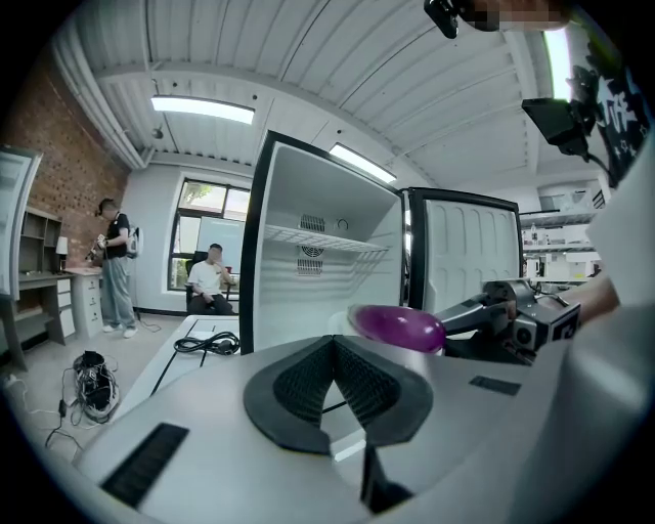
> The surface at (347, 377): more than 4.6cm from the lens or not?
Yes
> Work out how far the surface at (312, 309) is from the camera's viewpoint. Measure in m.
Around 0.511m
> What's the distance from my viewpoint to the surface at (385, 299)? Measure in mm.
Around 458mm
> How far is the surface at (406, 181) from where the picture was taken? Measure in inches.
Around 105.3in
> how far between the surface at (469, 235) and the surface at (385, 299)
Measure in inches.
Around 12.7in
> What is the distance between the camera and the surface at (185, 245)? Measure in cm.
Around 235.7cm
